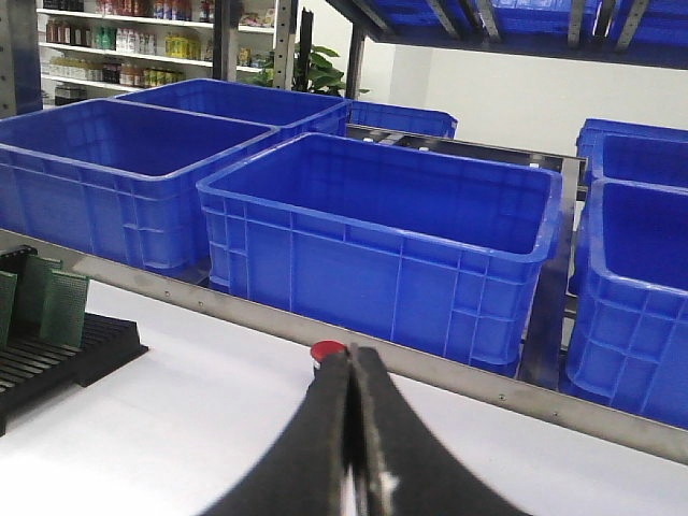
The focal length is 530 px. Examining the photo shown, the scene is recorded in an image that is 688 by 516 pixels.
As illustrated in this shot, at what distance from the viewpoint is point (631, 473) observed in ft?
1.67

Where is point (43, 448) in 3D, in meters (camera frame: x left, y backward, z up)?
(0.259, -0.466, -0.177)

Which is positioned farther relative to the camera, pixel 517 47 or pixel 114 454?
pixel 517 47

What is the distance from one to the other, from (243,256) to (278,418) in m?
0.23

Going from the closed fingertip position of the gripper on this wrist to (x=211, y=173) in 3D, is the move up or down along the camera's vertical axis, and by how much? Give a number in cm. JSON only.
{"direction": "up", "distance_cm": 13.6}

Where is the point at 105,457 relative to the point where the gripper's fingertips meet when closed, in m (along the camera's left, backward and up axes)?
(0.207, -0.347, -0.152)

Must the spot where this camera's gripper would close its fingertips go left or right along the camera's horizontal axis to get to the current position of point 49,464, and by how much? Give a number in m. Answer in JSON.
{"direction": "left", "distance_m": 0.248}

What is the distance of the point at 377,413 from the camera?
8.6cm

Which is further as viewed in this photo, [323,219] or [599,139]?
[599,139]

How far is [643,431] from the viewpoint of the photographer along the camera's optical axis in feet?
1.77

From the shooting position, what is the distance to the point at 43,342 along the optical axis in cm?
56.5

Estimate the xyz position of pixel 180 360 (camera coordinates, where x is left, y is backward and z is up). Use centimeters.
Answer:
(18.6, -61.5, -13.3)

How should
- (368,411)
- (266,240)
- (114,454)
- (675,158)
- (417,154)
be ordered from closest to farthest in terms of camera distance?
(368,411), (114,454), (266,240), (417,154), (675,158)

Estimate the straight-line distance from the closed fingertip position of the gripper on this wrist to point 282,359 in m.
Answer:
0.54

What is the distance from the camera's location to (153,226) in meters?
0.72

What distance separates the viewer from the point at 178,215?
733mm

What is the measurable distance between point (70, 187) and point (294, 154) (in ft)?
1.10

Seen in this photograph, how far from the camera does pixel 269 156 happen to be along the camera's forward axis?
0.81 metres

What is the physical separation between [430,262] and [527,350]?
0.573 ft

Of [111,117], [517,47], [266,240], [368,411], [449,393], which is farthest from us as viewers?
[517,47]

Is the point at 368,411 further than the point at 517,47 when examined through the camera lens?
No

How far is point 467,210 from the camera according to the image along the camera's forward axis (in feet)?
2.77

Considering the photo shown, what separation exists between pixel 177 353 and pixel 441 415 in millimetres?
311

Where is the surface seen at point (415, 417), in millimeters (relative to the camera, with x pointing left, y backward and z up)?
(-12, -85, -28)

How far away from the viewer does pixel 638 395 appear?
1.774 feet

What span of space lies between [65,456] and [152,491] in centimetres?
9.1

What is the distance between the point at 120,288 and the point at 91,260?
0.207 feet
